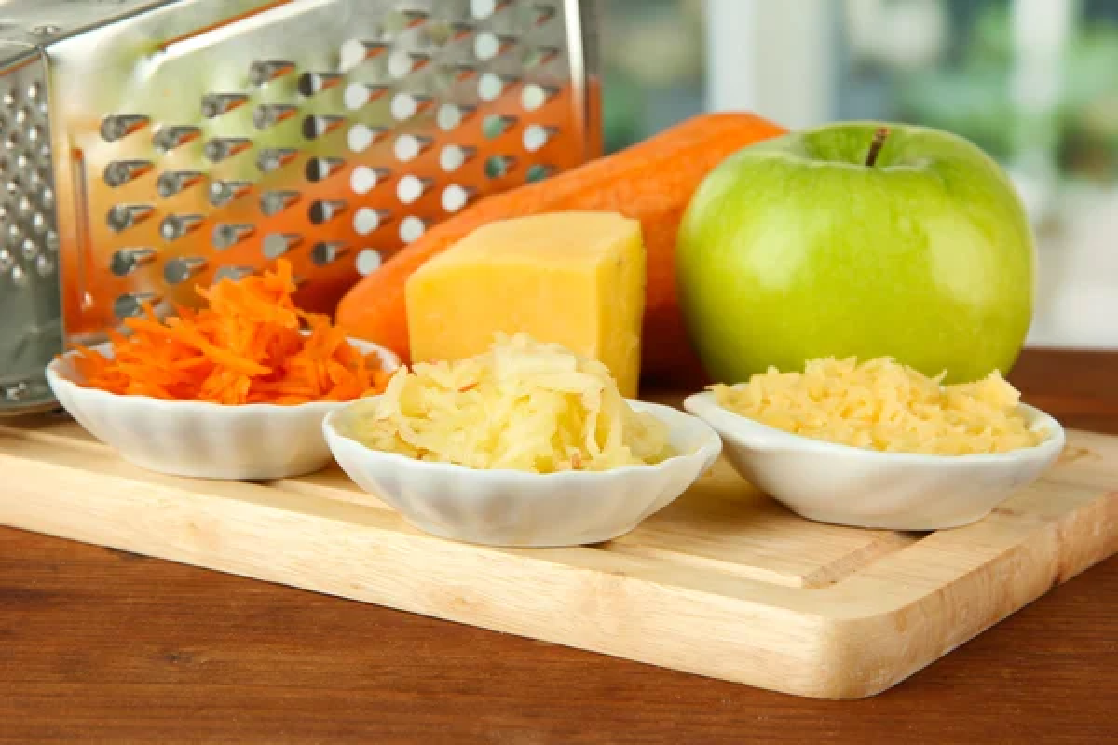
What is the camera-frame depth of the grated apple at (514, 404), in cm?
77.6
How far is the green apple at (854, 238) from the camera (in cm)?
85.4
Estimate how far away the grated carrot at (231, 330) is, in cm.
82.0
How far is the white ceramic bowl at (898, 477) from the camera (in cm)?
78.1
